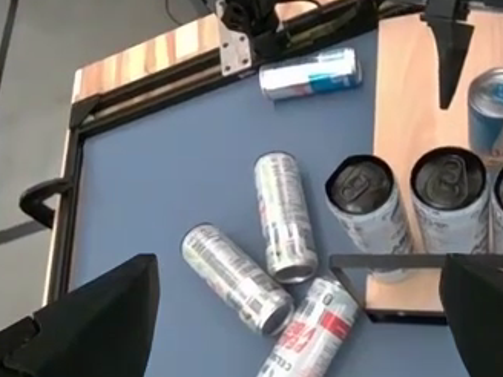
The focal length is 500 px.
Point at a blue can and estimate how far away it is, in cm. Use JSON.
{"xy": [497, 91], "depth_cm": 41.6}
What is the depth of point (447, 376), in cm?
47.9
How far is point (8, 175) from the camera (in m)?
2.247
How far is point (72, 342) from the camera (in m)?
0.067
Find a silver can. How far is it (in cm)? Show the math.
Location: (286, 222)
Edges: (276, 151), (295, 282)
Span in pixels = √((295 − 276)² + (282 − 151)²) = 132 px
True span ≈ 16.2 cm
Depth = focal length × true span / span in pixels = 500 × 16.2 / 132 = 61.4 cm
